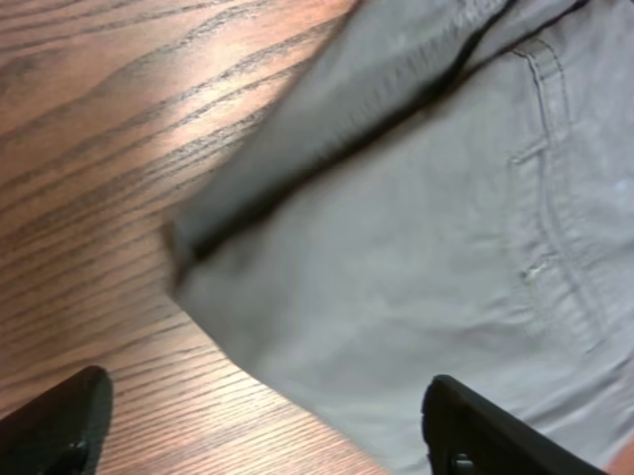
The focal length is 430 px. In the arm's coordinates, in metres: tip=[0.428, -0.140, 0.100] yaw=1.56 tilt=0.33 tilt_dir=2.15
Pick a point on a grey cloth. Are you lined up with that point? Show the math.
Grey cloth: at (435, 231)
Where the gripper would land: (205, 249)
Offset right in the image ~ 0.118 m
Offset up in the image ~ 0.002 m
Image right, in the arm's axes = (cos(yaw), sin(yaw)) = (cos(1.56), sin(1.56)) = (0.011, 1.000)
Image up, in the arm's axes = (-sin(yaw), cos(yaw)) = (-1.000, 0.011)
Move = offset right * image right + offset up * image up = 0.118 * (0.011, 1.000) + 0.002 * (-1.000, 0.011) = (-0.001, 0.118) m
Goal = tip + move = (0.428, -0.140) + (-0.001, 0.118) = (0.427, -0.022) m
Length of the move = sqrt((-0.001)**2 + 0.118**2) = 0.118 m
Lined up (within 0.02 m)? 0.118 >= 0.02, so no
